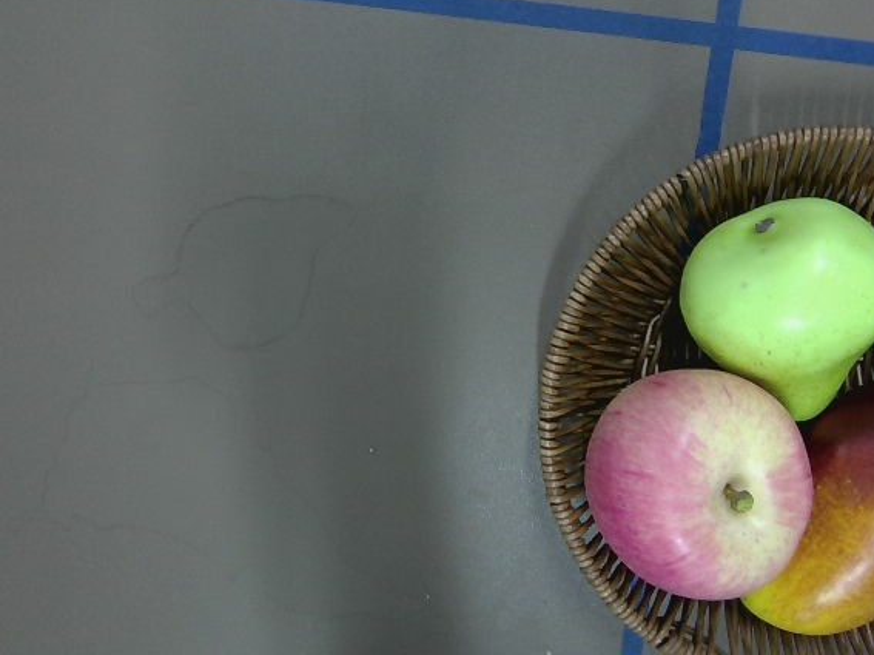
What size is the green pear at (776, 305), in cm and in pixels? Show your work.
Real size ≈ 7.4 cm
Opposite edges: (729, 370), (848, 208)
Apparent size = √((848 − 729)² + (370 − 208)²) = 201 px
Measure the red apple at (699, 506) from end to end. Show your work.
Real size ≈ 8.1 cm
Opposite edges: (699, 370), (699, 598)
Apparent size = 598 − 370 = 228 px
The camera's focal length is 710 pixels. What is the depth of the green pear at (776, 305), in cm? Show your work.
Distance = focal length × real size ÷ apparent size = 710 × 7.4 ÷ 201 = 26.1 cm
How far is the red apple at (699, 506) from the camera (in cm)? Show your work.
Distance = focal length × real size ÷ apparent size = 710 × 8.1 ÷ 228 = 25.2 cm
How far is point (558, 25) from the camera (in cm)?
31.0
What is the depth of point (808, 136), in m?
0.272
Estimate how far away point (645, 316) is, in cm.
31.3
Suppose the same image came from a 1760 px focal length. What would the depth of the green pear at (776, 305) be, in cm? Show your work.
Distance = focal length × real size ÷ apparent size = 1760 × 7.4 ÷ 201 = 64.8 cm
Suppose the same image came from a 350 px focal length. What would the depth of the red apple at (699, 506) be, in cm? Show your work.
Distance = focal length × real size ÷ apparent size = 350 × 8.1 ÷ 228 = 12.4 cm
